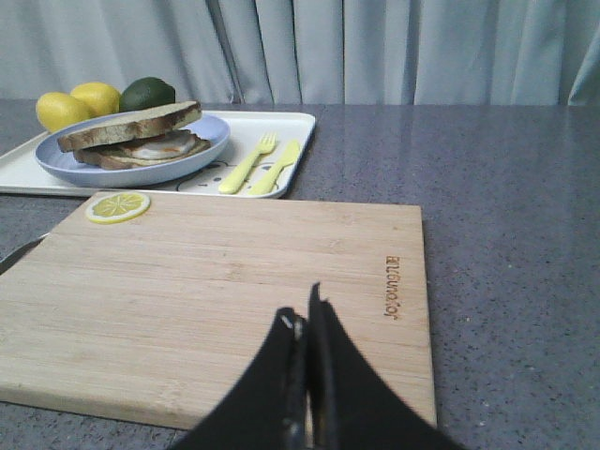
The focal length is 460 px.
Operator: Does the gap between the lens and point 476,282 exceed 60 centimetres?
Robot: no
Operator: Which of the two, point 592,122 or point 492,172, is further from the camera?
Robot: point 592,122
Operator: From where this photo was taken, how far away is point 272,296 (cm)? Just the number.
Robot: 32.6
